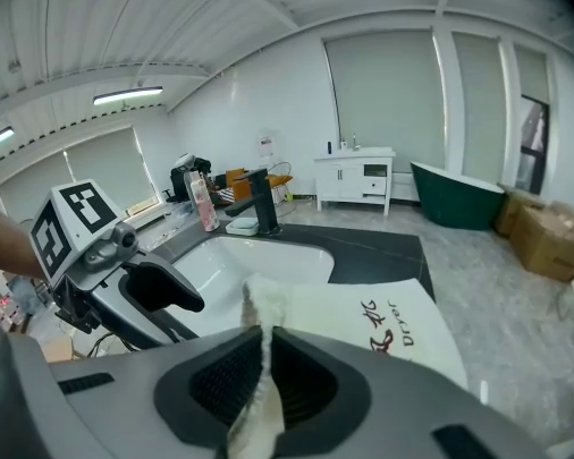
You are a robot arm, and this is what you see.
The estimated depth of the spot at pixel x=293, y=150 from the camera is 2.74 meters.
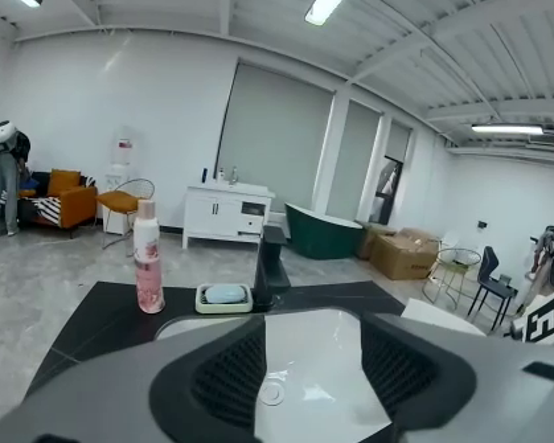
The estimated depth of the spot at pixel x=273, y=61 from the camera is 2.36 meters.
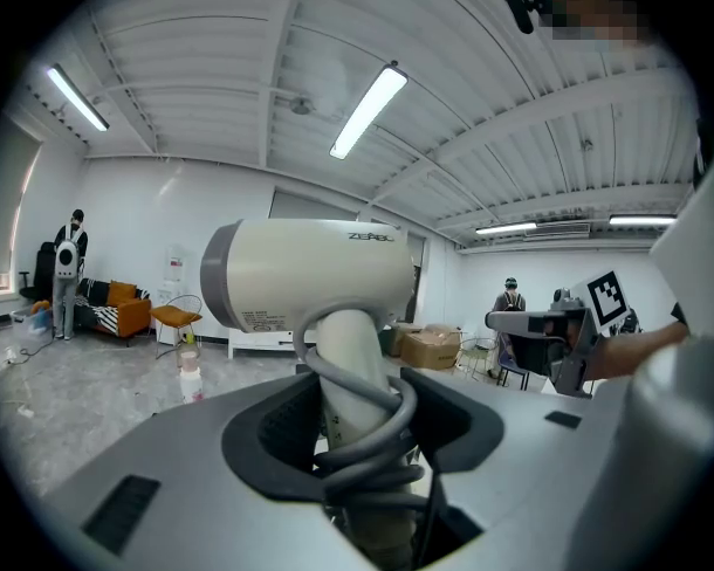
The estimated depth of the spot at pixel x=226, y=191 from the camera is 2.08 meters.
